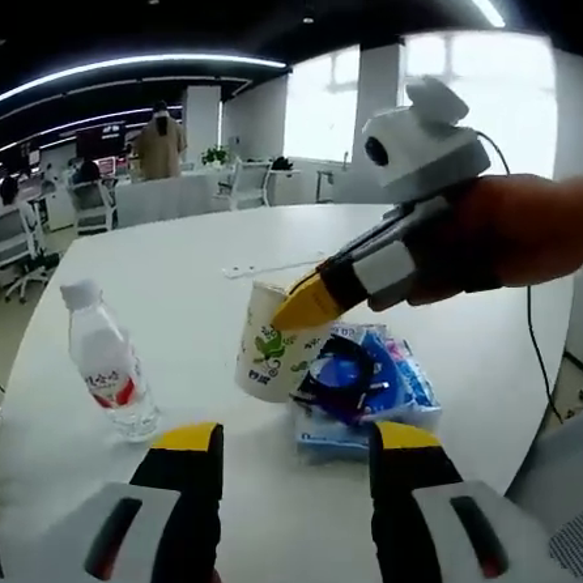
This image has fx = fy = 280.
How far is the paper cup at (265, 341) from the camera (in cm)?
20.9
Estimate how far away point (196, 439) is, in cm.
8.9
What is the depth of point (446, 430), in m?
0.257
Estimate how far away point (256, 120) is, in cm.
470.7
